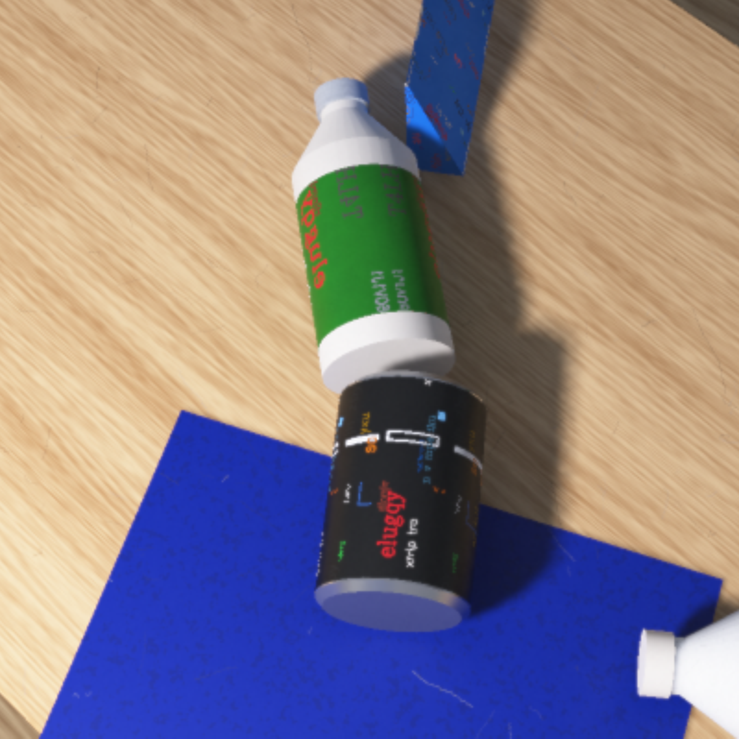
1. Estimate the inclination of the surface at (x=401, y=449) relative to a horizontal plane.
2 deg
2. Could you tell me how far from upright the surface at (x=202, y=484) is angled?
90 deg
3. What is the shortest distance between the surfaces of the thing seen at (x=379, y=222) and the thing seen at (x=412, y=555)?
1.1 centimeters
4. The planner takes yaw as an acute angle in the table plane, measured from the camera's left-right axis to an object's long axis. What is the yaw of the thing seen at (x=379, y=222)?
81 deg
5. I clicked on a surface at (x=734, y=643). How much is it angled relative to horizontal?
35 deg
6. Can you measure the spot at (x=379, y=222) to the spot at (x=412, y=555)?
17.9 centimeters
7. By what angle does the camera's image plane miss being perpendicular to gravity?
25 deg
